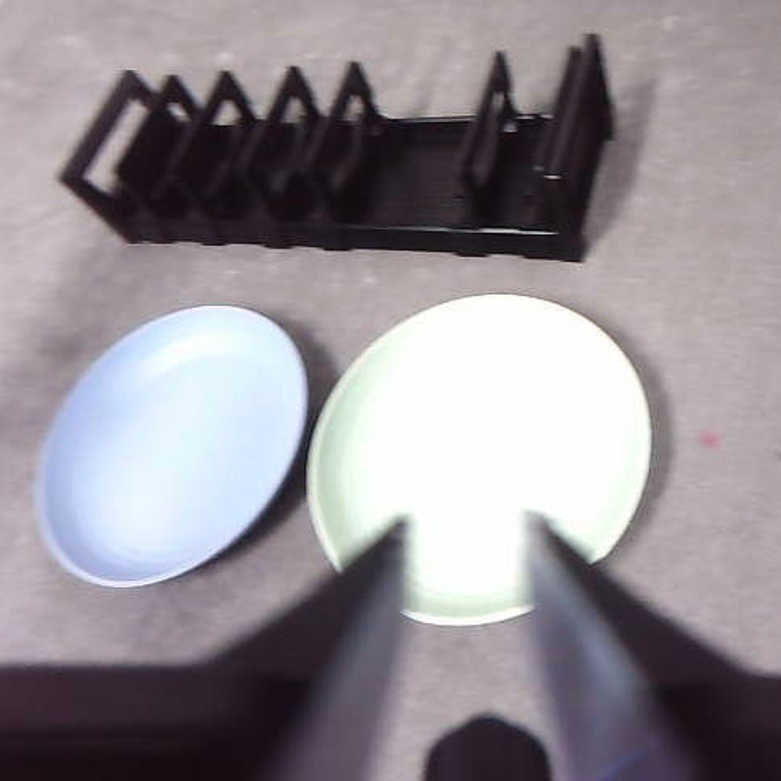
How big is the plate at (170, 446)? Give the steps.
Physical size ≈ 19.9 cm
Edge pixels: (58, 558), (284, 333)
Size in pixels = √((284 - 58)² + (558 - 333)²) = 319 px
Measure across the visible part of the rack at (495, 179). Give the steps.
Physical size ≈ 40.5 cm
Edge pixels: (77, 148), (601, 148)
Size in pixels = 601 - 77 = 524 px
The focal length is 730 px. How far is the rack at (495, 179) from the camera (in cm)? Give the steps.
Distance from the camera = focal length × physical size / size in pixels = 730 × 40.5 / 524 = 56.4 cm
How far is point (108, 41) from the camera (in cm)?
79.9
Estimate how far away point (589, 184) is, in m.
0.498
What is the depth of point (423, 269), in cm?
52.2
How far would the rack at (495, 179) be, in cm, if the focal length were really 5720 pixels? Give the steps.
Distance from the camera = focal length × physical size / size in pixels = 5720 × 40.5 / 524 = 442.1 cm
